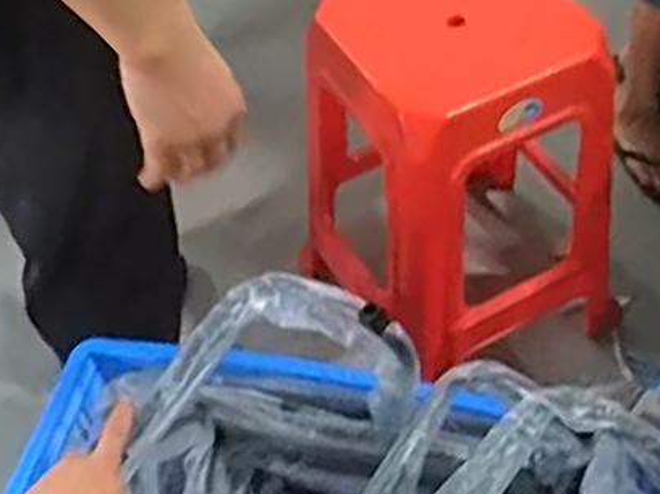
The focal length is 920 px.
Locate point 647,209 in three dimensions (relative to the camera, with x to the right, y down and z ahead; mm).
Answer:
(566, -66, 1611)

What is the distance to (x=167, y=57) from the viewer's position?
64.5 cm

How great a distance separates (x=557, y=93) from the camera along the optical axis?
3.477 ft

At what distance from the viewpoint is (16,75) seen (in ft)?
2.64

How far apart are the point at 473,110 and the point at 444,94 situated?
0.04 metres

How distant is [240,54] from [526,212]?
2.137ft

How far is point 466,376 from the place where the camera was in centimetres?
83.4

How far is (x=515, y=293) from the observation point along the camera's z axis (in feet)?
4.17

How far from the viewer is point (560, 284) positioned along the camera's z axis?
1280mm

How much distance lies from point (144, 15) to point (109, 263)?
1.716 ft

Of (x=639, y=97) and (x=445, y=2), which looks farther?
(x=639, y=97)

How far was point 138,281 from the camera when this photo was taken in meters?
1.09

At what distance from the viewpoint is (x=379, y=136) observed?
1091 mm

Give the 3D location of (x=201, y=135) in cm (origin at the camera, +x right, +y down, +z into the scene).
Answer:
(-9.8, -8.5, 70.6)

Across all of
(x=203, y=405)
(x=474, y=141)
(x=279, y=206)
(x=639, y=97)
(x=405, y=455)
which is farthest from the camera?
(x=279, y=206)

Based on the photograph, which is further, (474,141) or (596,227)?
(596,227)

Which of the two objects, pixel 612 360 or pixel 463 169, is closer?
pixel 463 169

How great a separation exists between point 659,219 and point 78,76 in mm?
1115

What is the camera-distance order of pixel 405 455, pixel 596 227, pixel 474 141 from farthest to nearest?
1. pixel 596 227
2. pixel 474 141
3. pixel 405 455

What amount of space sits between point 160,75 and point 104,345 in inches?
17.92

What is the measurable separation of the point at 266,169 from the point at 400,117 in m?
0.69

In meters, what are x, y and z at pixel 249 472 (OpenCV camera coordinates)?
(-0.085, 0.239, 0.982)

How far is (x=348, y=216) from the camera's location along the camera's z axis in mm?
1617
